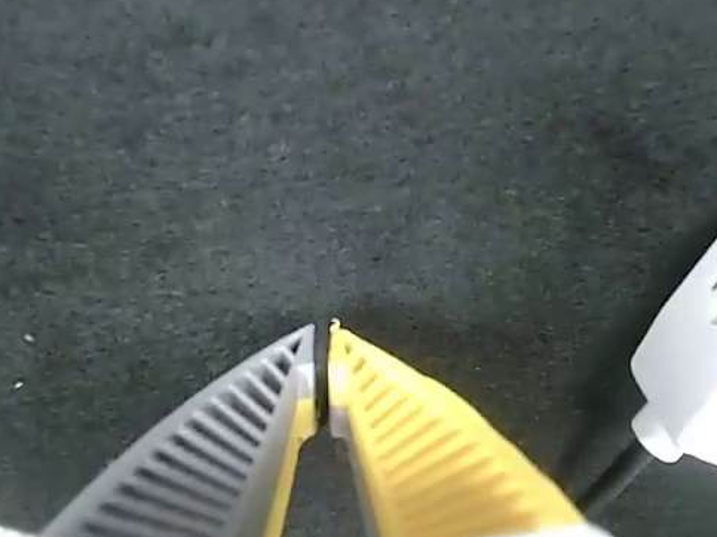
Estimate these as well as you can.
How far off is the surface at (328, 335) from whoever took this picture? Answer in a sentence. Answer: Seen from the camera, the surface at (328, 335) lies at a depth of 0.144 metres.
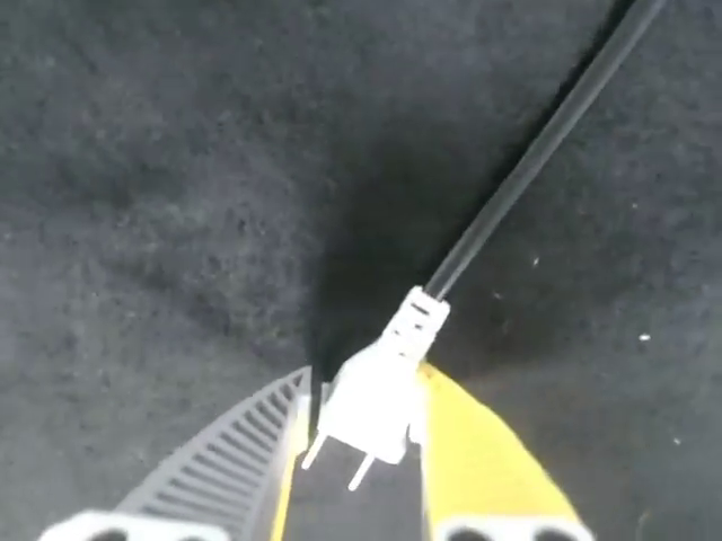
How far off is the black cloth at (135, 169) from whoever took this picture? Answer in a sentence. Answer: Seen from the camera, the black cloth at (135, 169) lies at a depth of 0.102 metres.
